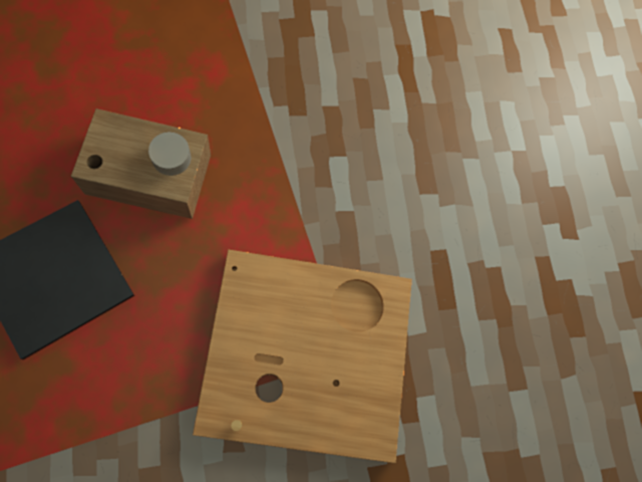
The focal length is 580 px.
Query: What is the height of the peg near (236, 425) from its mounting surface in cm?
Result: 1.4 cm
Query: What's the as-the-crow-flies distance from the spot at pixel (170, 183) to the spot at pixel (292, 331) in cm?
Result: 17.2 cm
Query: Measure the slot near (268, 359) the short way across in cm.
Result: 0.7 cm
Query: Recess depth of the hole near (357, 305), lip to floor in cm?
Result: 0.7 cm
